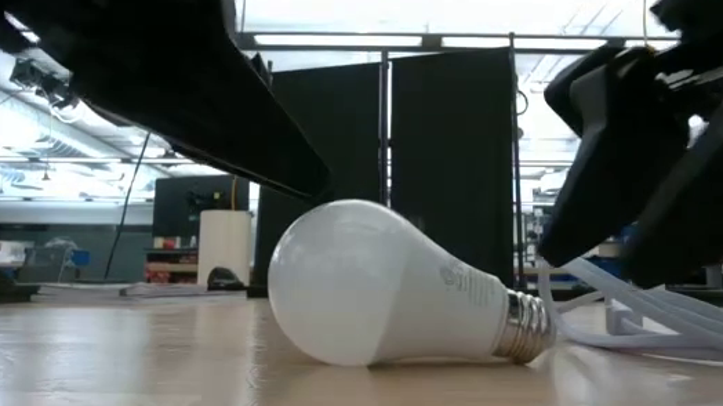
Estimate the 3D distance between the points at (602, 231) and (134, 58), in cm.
16.8
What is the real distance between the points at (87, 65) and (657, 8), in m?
0.191
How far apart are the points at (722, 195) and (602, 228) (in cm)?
5.8
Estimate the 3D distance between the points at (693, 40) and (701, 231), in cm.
8.1
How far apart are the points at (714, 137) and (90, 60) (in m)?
0.166
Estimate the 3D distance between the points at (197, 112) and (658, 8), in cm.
16.8
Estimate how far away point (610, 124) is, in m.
0.170
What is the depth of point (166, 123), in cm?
14.3
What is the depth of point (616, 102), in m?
0.171
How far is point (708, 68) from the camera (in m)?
0.165
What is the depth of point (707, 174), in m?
0.109
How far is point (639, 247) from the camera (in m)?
0.115
